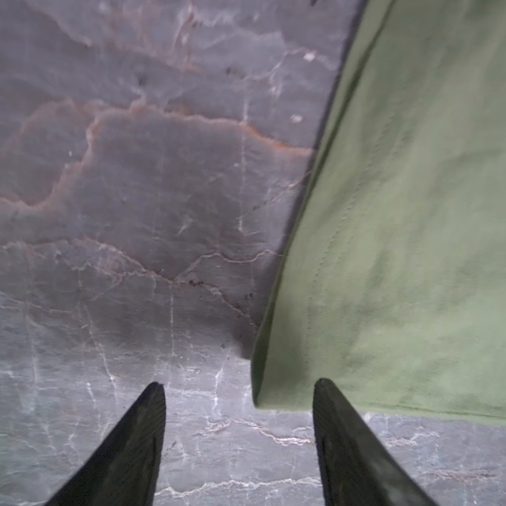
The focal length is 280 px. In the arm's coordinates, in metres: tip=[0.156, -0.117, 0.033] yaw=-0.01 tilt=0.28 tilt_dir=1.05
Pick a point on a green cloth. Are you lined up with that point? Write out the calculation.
Green cloth: at (458, 296)
Where the gripper would land: (227, 357)
Offset right in the image ≈ 0.101 m
Offset up in the image ≈ 0.022 m
Image right, in the arm's axes = (cos(yaw), sin(yaw)) = (cos(-0.01), sin(-0.01)) = (1.000, -0.010)
Image up, in the arm's axes = (-sin(yaw), cos(yaw)) = (0.010, 1.000)
Move = offset right × image right + offset up × image up = 0.101 × (1.000, -0.010) + 0.022 × (0.010, 1.000) = (0.101, 0.021) m
Target = tip + move = (0.156, -0.117) + (0.101, 0.021) = (0.257, -0.096) m
Length of the move = √(0.101² + 0.021²) = 0.103 m
Lined up (within 0.02 m)? 0.103 ≥ 0.02, so no
